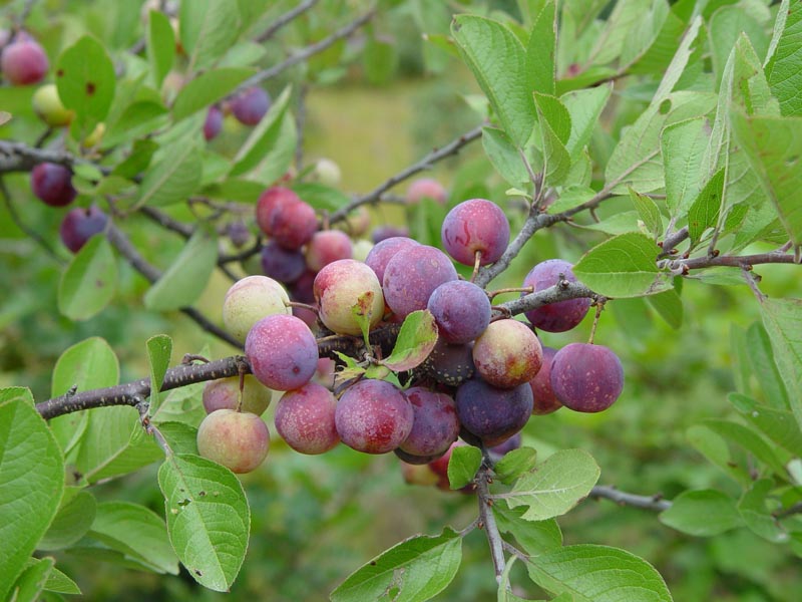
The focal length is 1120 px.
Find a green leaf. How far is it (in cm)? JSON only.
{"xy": [206, 518], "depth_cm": 33.4}
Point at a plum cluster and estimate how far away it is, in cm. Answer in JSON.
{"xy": [376, 298], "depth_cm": 34.9}
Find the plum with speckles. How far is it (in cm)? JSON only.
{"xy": [282, 352], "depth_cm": 33.4}
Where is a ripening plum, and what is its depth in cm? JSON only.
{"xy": [348, 295], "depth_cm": 34.0}
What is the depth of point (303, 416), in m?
0.35
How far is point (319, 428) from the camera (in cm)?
34.9
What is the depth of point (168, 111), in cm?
52.0
